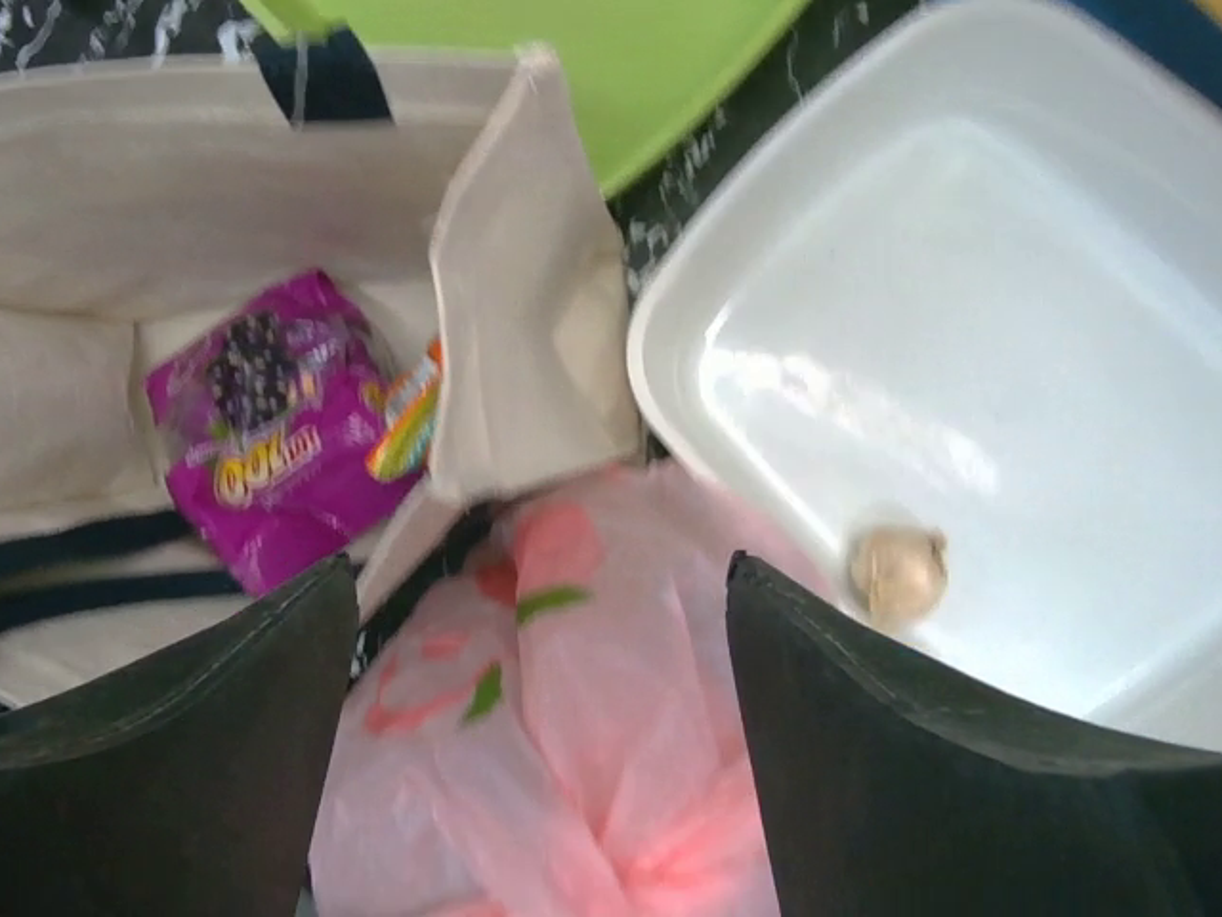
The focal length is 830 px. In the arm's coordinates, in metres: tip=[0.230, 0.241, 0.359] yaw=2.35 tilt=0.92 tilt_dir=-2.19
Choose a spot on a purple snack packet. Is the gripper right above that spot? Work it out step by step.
Purple snack packet: pixel (270, 392)
Going straight down, the gripper lands at: (648, 526)
Gap right in the picture ~ -0.210 m
Gap up in the picture ~ 0.069 m
Picture right, in the arm's axes = (cos(yaw), sin(yaw)) = (cos(2.35), sin(2.35)) = (-0.703, 0.711)
Picture up, in the arm's axes = (-sin(yaw), cos(yaw)) = (-0.711, -0.703)
Move = gap right * picture right + gap up * picture up = -0.210 * (-0.703, 0.711) + 0.069 * (-0.711, -0.703) = (0.099, -0.198) m
Goal = tip + move = (0.230, 0.241) + (0.099, -0.198) = (0.329, 0.043) m
Length of the move = sqrt(0.099**2 + (-0.198)**2) = 0.221 m
Lined up (within 0.02 m)? 0.221 >= 0.02, so no
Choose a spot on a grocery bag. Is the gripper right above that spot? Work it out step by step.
Grocery bag: pixel (539, 788)
Going straight down, the gripper lands at: (648, 526)
Gap right in the picture ~ -0.030 m
Gap up in the picture ~ -0.086 m
Picture right, in the arm's axes = (cos(yaw), sin(yaw)) = (cos(2.35), sin(2.35)) = (-0.703, 0.711)
Picture up, in the arm's axes = (-sin(yaw), cos(yaw)) = (-0.711, -0.703)
Move = gap right * picture right + gap up * picture up = -0.030 * (-0.703, 0.711) + (-0.086) * (-0.711, -0.703) = (0.082, 0.039) m
Goal = tip + move = (0.230, 0.241) + (0.082, 0.039) = (0.312, 0.280) m
Length of the move = sqrt(0.082**2 + 0.039**2) = 0.091 m
Lined up (within 0.02 m)? 0.091 >= 0.02, so no
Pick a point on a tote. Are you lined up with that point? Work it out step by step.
Tote: pixel (4, 237)
Going straight down, the gripper lands at: (648, 526)
Gap right in the picture ~ -0.287 m
Gap up in the picture ~ 0.132 m
Picture right, in the arm's axes = (cos(yaw), sin(yaw)) = (cos(2.35), sin(2.35)) = (-0.703, 0.711)
Picture up, in the arm's axes = (-sin(yaw), cos(yaw)) = (-0.711, -0.703)
Move = gap right * picture right + gap up * picture up = -0.287 * (-0.703, 0.711) + 0.132 * (-0.711, -0.703) = (0.108, -0.297) m
Goal = tip + move = (0.230, 0.241) + (0.108, -0.297) = (0.338, -0.056) m
Length of the move = sqrt(0.108**2 + (-0.297)**2) = 0.316 m
Lined up (within 0.02 m)? 0.316 >= 0.02, so no
